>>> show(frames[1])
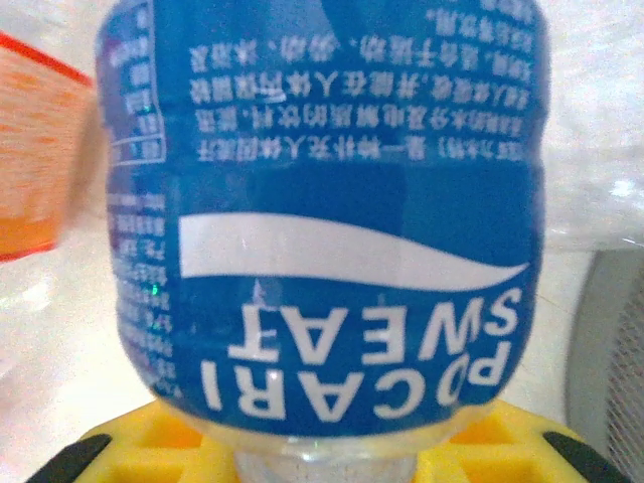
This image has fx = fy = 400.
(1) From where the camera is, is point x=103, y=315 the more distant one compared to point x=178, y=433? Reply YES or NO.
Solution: YES
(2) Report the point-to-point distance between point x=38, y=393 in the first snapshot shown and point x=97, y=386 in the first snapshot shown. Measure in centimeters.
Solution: 1.7 cm
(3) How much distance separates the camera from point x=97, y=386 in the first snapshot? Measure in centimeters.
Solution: 12.2 cm
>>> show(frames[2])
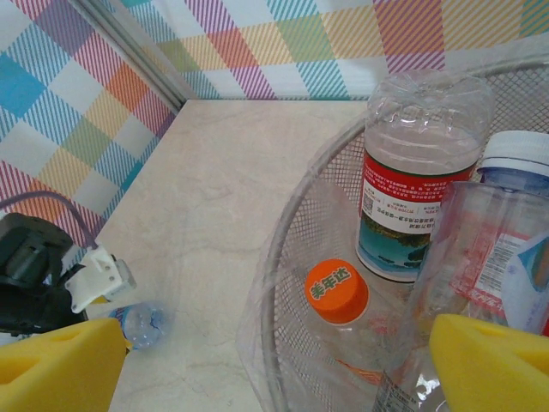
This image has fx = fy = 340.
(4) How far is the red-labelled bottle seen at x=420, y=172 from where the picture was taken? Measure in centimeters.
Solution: 17.4 cm
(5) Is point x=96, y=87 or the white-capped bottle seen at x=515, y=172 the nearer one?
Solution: the white-capped bottle seen at x=515, y=172
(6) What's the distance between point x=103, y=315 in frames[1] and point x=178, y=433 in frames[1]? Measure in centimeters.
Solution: 6.8 cm
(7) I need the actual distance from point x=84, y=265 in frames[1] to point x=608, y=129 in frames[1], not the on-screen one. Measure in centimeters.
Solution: 17.6 cm
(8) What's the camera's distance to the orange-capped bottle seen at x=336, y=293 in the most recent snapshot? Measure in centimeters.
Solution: 16.8 cm
